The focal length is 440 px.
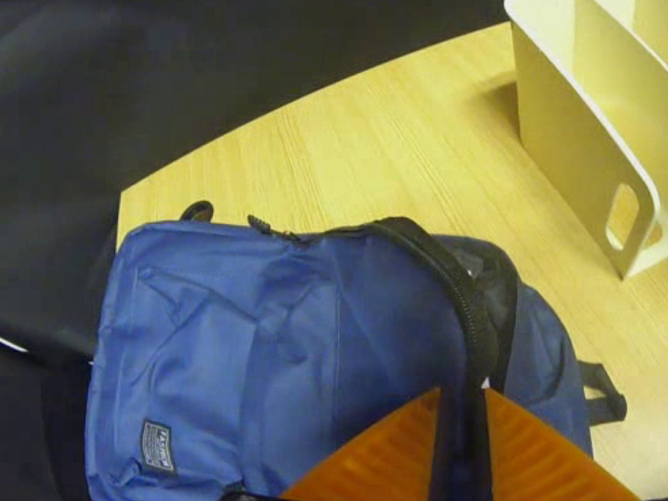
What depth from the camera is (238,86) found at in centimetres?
54.5

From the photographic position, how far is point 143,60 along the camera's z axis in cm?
45.7

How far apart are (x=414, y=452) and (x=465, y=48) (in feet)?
2.03

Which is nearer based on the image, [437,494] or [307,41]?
[437,494]

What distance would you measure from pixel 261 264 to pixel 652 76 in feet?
1.20

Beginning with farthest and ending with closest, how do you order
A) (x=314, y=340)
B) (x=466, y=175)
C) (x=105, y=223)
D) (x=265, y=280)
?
(x=105, y=223)
(x=466, y=175)
(x=265, y=280)
(x=314, y=340)

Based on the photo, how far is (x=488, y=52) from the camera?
533 millimetres

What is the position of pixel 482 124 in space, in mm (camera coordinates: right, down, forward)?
(174, -173, 477)

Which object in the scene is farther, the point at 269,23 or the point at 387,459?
the point at 269,23

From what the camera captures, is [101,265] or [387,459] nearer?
[387,459]

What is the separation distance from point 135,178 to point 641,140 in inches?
26.72

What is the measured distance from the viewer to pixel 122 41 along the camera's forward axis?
0.42 m

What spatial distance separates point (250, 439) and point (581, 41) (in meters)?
0.50

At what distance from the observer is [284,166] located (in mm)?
553

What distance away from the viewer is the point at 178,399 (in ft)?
1.06

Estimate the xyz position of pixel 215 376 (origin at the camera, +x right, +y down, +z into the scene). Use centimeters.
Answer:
(-9.9, 11.3, 32.6)

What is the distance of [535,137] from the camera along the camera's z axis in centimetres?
38.8

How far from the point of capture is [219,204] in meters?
0.56

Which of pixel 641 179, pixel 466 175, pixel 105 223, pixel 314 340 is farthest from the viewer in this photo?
pixel 105 223

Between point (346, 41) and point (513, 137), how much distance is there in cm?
27.1

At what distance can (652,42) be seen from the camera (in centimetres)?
31.0

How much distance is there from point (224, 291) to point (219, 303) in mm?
13

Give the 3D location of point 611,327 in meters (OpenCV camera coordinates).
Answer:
(0.232, 0.081, 0.311)
